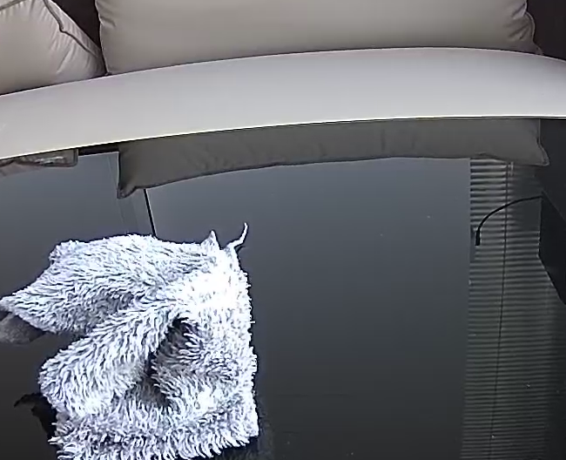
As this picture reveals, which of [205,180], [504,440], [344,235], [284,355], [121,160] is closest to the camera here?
[504,440]

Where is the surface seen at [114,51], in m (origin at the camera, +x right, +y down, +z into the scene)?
(-0.370, -0.401, 1.365)

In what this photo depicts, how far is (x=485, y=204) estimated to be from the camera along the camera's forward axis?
39.0cm

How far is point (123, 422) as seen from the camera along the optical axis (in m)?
0.205

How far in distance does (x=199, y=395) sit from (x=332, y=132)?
379 mm

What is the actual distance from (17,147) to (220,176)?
1.567ft

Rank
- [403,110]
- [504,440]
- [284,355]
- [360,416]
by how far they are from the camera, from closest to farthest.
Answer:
[504,440]
[360,416]
[284,355]
[403,110]

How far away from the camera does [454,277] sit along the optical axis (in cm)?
31.2

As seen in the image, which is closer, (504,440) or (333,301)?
(504,440)

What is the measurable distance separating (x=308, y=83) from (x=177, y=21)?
0.469 metres

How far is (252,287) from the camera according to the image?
1.065 feet

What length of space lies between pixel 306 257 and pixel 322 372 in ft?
0.341

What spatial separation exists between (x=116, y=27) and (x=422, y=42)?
641mm

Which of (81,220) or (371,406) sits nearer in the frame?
(371,406)

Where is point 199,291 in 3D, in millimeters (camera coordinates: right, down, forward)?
(-27, 20, 208)

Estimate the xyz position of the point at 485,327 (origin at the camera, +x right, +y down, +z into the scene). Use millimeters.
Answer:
(88, 41, 271)

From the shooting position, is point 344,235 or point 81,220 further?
point 81,220

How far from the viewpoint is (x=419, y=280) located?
0.311 m

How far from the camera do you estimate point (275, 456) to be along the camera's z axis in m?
0.212

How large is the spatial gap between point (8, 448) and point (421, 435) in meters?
0.158

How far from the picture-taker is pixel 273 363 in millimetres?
262

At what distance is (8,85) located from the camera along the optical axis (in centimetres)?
129.8

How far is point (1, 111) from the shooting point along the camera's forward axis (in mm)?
1108
